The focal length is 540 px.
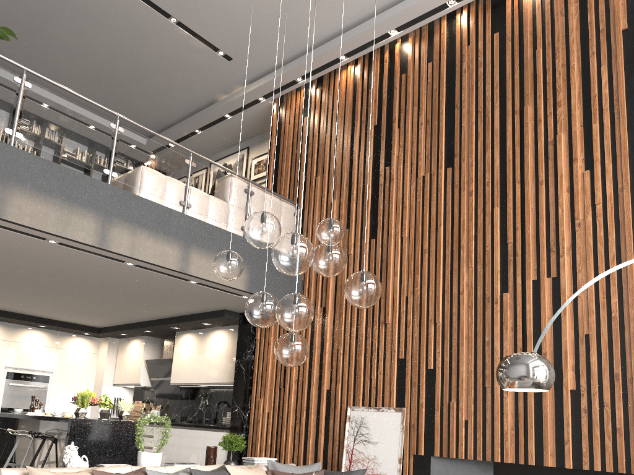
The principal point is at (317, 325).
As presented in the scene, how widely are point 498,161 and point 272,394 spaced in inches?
145

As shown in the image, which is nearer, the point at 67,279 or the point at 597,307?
the point at 597,307

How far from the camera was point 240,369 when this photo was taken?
700 cm

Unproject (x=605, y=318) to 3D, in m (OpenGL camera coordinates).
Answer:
(2.33, 0.06, -4.38)

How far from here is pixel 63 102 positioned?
4.68m

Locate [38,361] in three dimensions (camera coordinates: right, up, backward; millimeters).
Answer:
(-4532, -585, -8825)

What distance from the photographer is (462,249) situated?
17.5 feet

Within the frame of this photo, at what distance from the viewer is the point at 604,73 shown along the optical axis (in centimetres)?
473

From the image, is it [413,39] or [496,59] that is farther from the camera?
[413,39]

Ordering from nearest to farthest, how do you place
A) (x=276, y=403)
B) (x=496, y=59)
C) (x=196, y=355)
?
(x=496, y=59) < (x=276, y=403) < (x=196, y=355)

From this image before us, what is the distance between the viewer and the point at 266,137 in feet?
28.0

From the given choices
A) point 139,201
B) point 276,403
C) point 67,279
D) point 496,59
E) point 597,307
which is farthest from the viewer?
point 276,403

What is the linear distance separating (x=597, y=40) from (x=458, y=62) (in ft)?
4.54

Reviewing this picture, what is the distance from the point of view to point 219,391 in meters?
8.17

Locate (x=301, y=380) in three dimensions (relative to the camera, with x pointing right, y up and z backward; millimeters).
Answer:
(-188, -648, -6445)

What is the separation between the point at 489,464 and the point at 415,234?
2448 millimetres

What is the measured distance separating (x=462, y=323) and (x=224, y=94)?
17.0ft

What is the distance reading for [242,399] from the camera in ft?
22.6

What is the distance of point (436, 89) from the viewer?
19.3 ft

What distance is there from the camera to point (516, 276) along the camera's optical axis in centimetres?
495

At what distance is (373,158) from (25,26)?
4.71 m

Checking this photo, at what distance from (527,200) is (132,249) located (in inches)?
144

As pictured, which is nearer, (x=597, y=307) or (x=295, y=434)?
(x=597, y=307)
